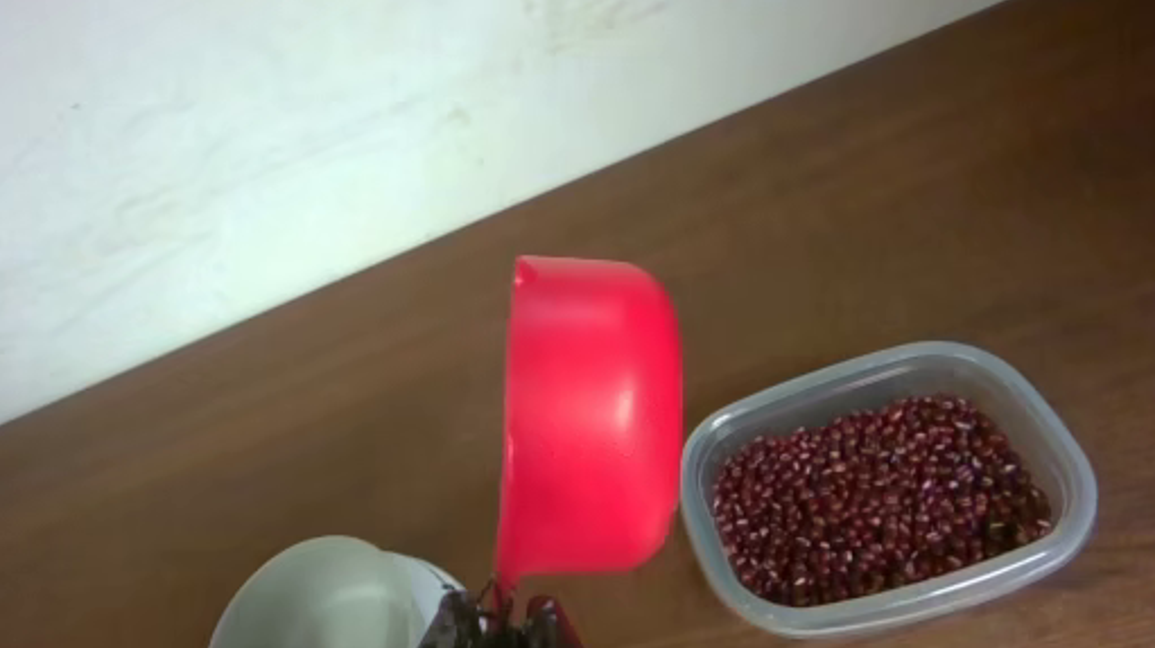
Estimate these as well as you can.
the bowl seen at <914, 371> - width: 16.2 cm.
